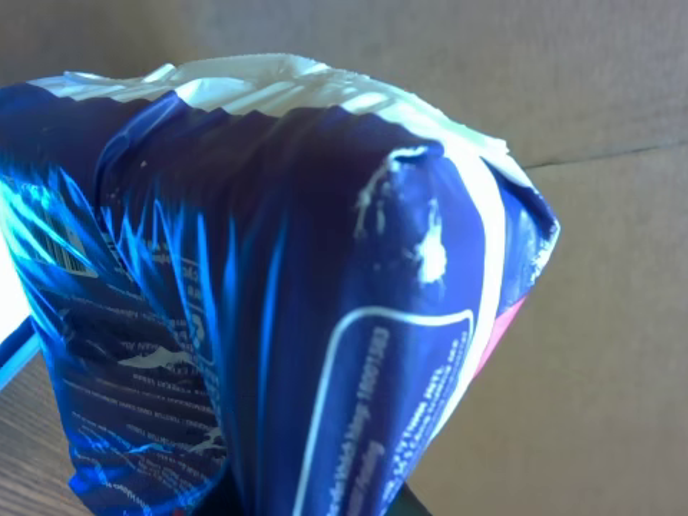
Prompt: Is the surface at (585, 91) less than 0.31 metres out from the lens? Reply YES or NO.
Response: YES.

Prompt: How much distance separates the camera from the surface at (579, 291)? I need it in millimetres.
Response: Approximately 246 millimetres.

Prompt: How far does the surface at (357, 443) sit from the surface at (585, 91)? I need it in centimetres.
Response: Approximately 17 centimetres.

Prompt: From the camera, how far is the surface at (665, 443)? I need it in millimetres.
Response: Approximately 327 millimetres.

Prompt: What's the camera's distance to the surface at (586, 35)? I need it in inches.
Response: Approximately 6 inches.

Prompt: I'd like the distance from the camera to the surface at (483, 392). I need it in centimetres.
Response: Approximately 33 centimetres.

